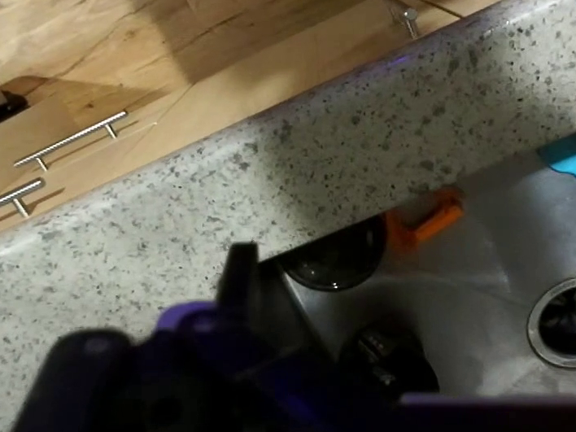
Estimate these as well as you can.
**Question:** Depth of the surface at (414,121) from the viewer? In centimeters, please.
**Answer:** Approx. 38.3 cm

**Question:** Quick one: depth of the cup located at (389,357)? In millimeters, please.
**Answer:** Approx. 540 mm

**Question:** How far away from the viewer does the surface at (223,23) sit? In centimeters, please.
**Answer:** Approx. 121.2 cm

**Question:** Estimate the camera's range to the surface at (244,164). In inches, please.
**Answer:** Approx. 15.8 in

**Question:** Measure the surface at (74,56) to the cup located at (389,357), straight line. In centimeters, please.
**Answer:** Approx. 100.9 cm

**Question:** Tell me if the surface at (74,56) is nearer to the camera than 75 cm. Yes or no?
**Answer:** No

